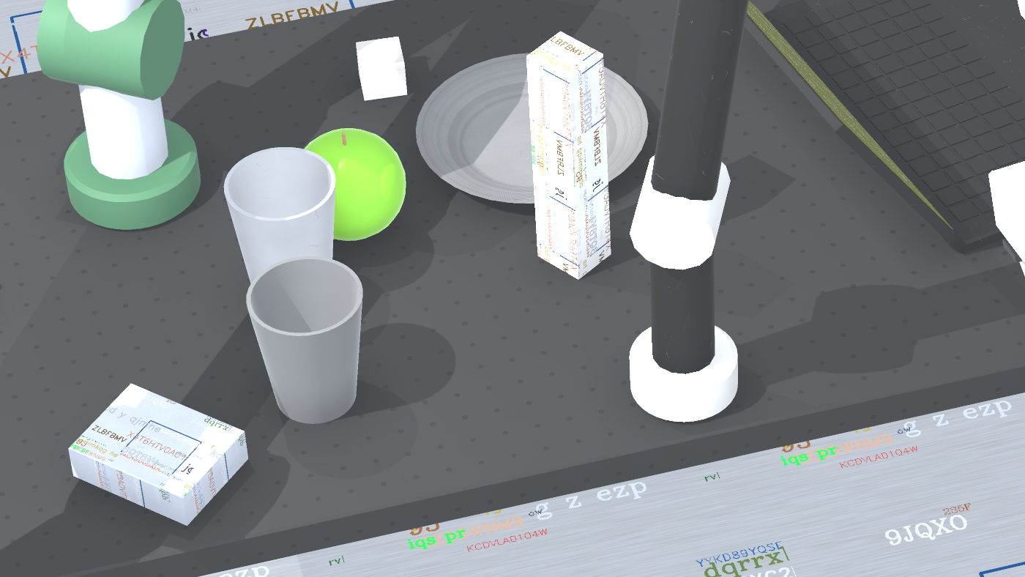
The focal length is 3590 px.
- Range to the spot at column 165, row 252?
A: 12.9 feet B: 8.6 feet
- B: 8.6 feet
- Length of the straight line joining the cup at column 309, row 334 and the box at column 569, row 154?
A: 0.8 feet B: 0.4 feet C: 0.2 feet
- A: 0.8 feet
- What's the depth to the box at column 569, row 154?
A: 8.2 feet B: 12.3 feet C: 5.5 feet D: 3.7 feet
- A: 8.2 feet
- Please determine how far apart the spot at column 425, row 317 and the block at column 381, row 68 are.
A: 2.3 feet B: 1.6 feet C: 1.2 feet D: 0.8 feet
- D: 0.8 feet
